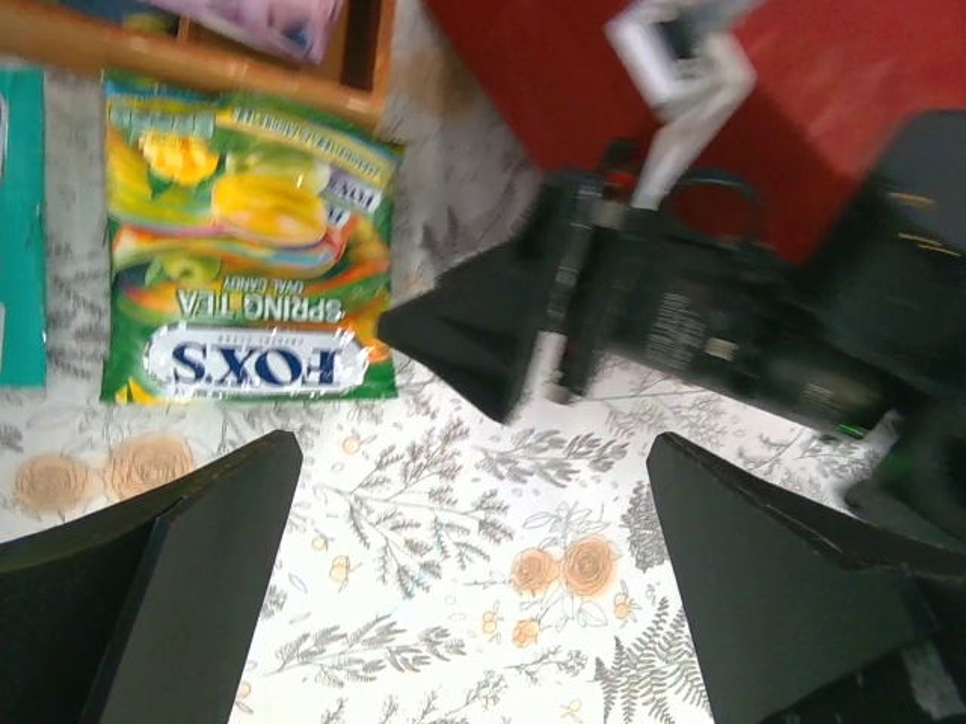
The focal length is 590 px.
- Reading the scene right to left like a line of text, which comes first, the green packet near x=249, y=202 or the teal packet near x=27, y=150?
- The green packet.
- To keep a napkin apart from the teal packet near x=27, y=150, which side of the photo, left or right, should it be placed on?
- Right.
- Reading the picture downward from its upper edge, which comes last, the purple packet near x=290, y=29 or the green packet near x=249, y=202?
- The green packet.
